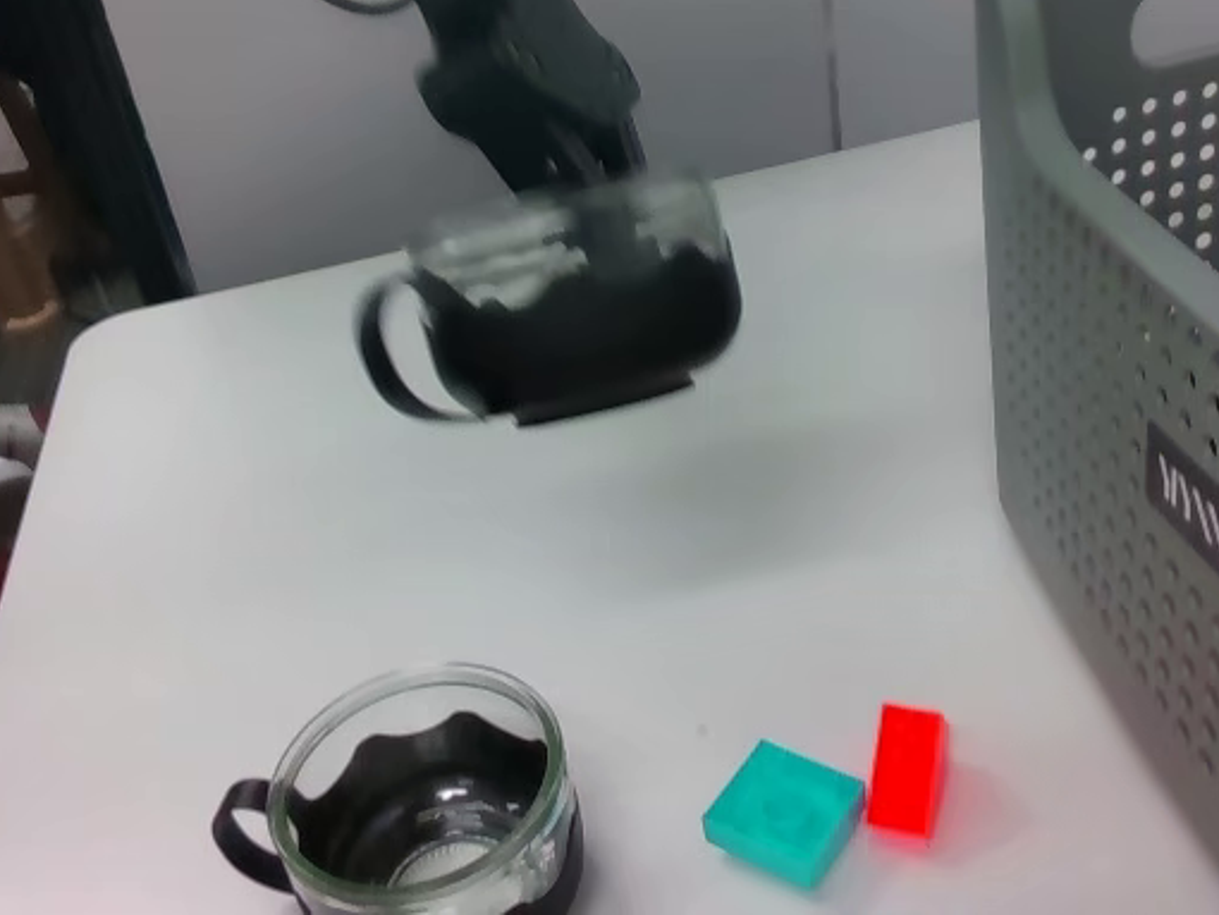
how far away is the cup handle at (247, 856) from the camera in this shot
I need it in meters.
Approximately 0.381m.

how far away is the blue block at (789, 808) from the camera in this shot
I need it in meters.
Approximately 0.374m.

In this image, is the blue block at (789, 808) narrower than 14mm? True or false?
False.

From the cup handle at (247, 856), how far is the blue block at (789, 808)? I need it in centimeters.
Best guess: 14.2cm.

